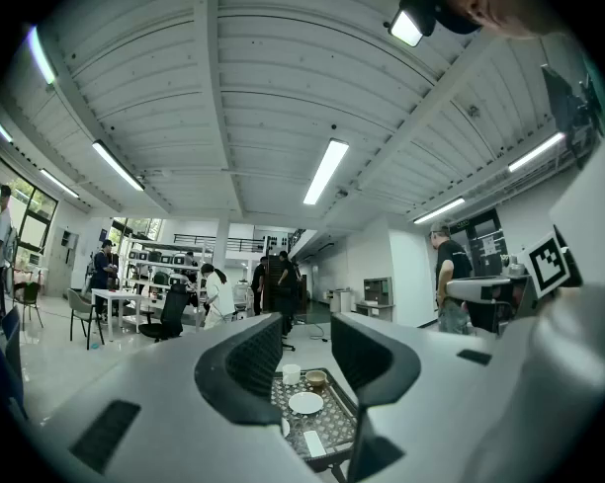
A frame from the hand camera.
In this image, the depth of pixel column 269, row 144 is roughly 1.73 m.
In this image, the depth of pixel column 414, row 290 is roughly 2.97 m.
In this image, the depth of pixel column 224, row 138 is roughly 1.48 m.
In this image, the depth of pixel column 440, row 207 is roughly 2.46 m.
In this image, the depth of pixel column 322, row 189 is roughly 2.00 m.
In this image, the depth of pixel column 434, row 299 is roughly 3.03 m.
